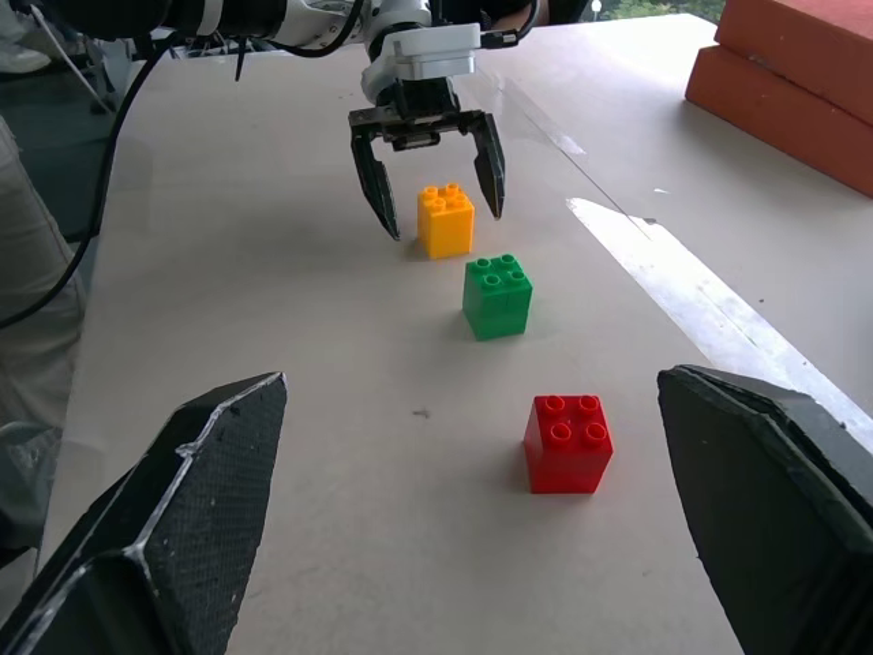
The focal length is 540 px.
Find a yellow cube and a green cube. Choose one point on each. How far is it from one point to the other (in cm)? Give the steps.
Yellow cube: pixel (446, 212), depth ≈ 35.2 cm
Green cube: pixel (498, 289), depth ≈ 30.0 cm
Difference in the image plane ≈ 6.1 cm
Depth difference = 35.2 - 30.0 = 5.2 cm
Straight-line distance = √(difference in the image plane² + depth difference²) = √(6.1² + 5.2²) = 8.0 cm
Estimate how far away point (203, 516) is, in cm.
6.8
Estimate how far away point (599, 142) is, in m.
0.50
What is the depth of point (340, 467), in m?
0.26
